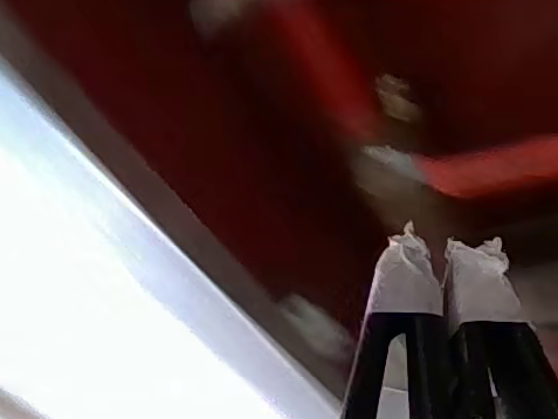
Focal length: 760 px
| point (319, 400) depth | 37 cm |
| measured depth of point (345, 219) | 40 cm |
| depth at point (310, 141) | 37 cm |
| point (390, 48) camera depth | 36 cm |
| point (333, 15) depth estimate | 34 cm |
| point (217, 203) depth | 33 cm |
| point (118, 254) z distance from camera | 32 cm |
| distance between point (390, 48) and point (319, 400) | 17 cm |
